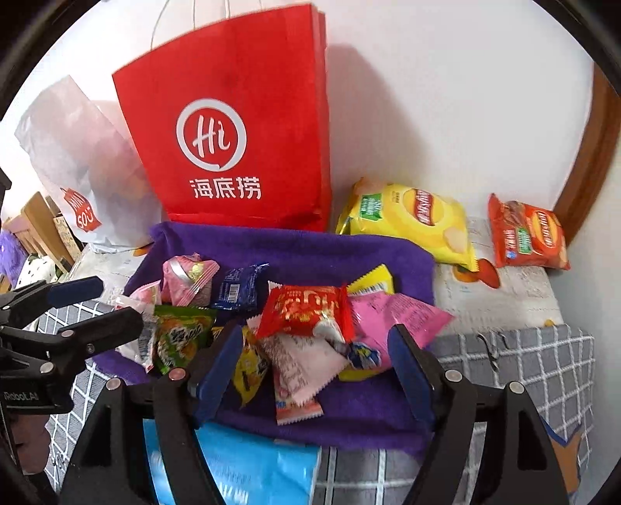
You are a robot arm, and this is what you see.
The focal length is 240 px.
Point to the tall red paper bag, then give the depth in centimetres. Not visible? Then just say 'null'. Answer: 232,128, 19.1 centimetres
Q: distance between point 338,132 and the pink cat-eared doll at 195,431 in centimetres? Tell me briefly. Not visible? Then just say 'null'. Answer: null
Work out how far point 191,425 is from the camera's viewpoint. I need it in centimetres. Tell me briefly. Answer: Seen from the camera, point 191,425 lies at a depth of 5.4 centimetres.
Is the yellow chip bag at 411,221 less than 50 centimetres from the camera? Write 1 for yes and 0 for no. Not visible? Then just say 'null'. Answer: 1
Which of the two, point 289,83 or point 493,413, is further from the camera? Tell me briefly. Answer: Of the two, point 289,83 and point 493,413, the farther is point 289,83.
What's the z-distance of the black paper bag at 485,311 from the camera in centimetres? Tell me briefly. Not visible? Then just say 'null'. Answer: null
